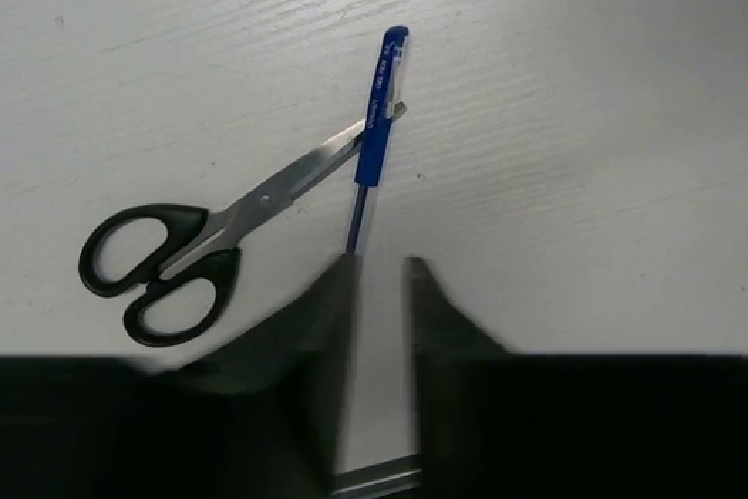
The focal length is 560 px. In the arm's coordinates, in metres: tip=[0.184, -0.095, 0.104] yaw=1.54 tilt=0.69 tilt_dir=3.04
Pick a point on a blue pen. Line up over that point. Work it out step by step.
Blue pen: at (384, 94)
Going straight down, the gripper lands at: (377, 199)
Gap right in the picture ~ 0.003 m
Gap up in the picture ~ 0.045 m
Picture right, in the arm's axes = (cos(yaw), sin(yaw)) = (cos(1.54), sin(1.54)) = (0.031, 1.000)
Picture up, in the arm's axes = (-sin(yaw), cos(yaw)) = (-1.000, 0.031)
Move = gap right * picture right + gap up * picture up = 0.003 * (0.031, 1.000) + 0.045 * (-1.000, 0.031) = (-0.045, 0.004) m
Goal = tip + move = (0.184, -0.095) + (-0.045, 0.004) = (0.139, -0.091) m
Length of the move = sqrt((-0.045)**2 + 0.004**2) = 0.045 m
Lined up before moving (within 0.02 m)? 0.045 >= 0.02, so no
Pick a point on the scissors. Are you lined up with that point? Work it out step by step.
Scissors: at (201, 249)
Going straight down, the gripper lands at: (377, 199)
Gap right in the picture ~ -0.077 m
Gap up in the picture ~ -0.021 m
Picture right, in the arm's axes = (cos(yaw), sin(yaw)) = (cos(1.54), sin(1.54)) = (0.031, 1.000)
Picture up, in the arm's axes = (-sin(yaw), cos(yaw)) = (-1.000, 0.031)
Move = gap right * picture right + gap up * picture up = -0.077 * (0.031, 1.000) + (-0.021) * (-1.000, 0.031) = (0.019, -0.078) m
Goal = tip + move = (0.184, -0.095) + (0.019, -0.078) = (0.203, -0.173) m
Length of the move = sqrt(0.019**2 + (-0.078)**2) = 0.080 m
Lined up (within 0.02 m)? 0.080 >= 0.02, so no
